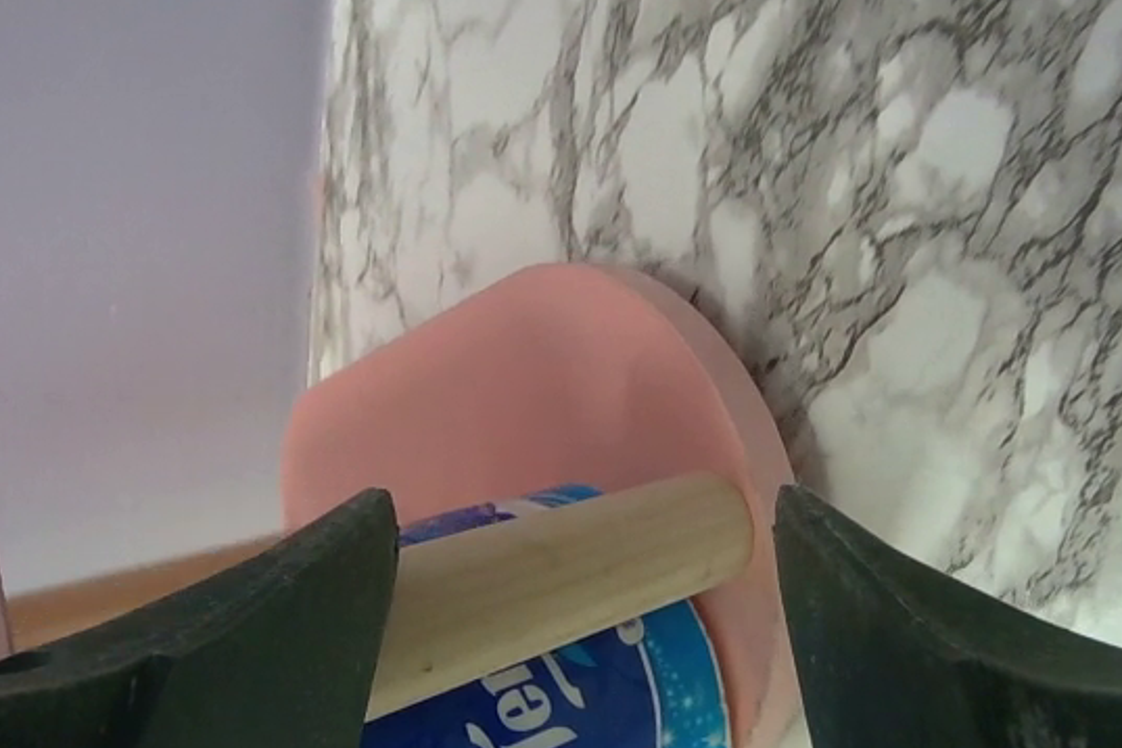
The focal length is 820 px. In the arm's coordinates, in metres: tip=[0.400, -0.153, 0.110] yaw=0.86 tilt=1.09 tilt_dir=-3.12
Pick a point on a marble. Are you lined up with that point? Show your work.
Marble: at (955, 170)
Spot straight below the gripper: (890, 439)
Gap right in the image ≈ 0.015 m
Gap up in the image ≈ 0.065 m
Image right, in the arm's axes = (cos(yaw), sin(yaw)) = (cos(0.86), sin(0.86)) = (0.652, 0.758)
Image up, in the arm's axes = (-sin(yaw), cos(yaw)) = (-0.758, 0.652)
Move = gap right * image right + gap up * image up = 0.015 * (0.652, 0.758) + 0.065 * (-0.758, 0.652) = (-0.039, 0.054) m
Target = tip + move = (0.400, -0.153) + (-0.039, 0.054) = (0.361, -0.099) m
Length of the move = sqrt((-0.039)^2 + 0.054^2) = 0.067 m
Lined up (within 0.02 m)? 0.067 >= 0.02, so no
